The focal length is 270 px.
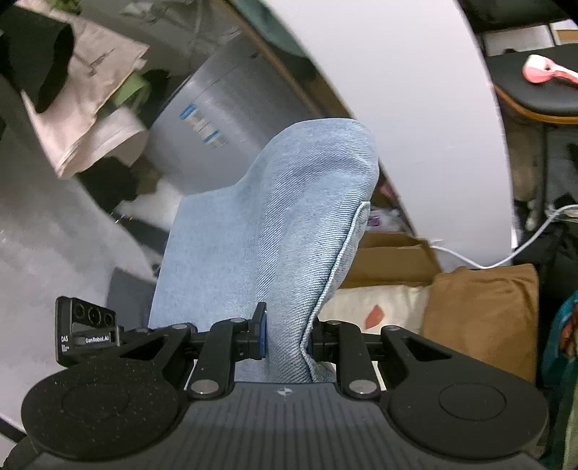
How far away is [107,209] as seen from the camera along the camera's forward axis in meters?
0.926

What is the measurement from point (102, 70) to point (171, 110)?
23.8cm

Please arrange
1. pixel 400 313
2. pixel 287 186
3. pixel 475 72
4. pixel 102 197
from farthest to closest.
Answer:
pixel 102 197, pixel 400 313, pixel 475 72, pixel 287 186

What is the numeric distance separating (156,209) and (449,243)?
3.287 ft

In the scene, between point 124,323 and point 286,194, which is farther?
point 124,323

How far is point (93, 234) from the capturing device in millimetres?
903

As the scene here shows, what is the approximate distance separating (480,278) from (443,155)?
0.282 meters

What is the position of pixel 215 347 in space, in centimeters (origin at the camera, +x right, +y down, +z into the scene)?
(-2.3, 3.1, 7.4)

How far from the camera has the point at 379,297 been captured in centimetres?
74.0

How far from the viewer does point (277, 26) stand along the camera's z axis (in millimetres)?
512

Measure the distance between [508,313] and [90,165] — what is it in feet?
3.394

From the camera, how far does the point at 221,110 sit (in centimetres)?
61.1

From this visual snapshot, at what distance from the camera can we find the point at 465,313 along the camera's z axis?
1.526 feet

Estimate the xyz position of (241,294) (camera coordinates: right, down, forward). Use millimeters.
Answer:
(-28, 28, 147)

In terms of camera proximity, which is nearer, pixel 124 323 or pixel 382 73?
pixel 382 73

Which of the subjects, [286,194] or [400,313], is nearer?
[286,194]

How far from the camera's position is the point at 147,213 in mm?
987

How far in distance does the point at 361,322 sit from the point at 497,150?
569mm

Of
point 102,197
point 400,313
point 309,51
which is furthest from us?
point 102,197

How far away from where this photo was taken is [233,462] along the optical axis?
3.6cm

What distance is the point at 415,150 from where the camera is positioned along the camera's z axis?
414 millimetres

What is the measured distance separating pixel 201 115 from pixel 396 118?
481 millimetres

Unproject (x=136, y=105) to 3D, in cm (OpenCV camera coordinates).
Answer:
(-42.8, -38.2, 58.0)
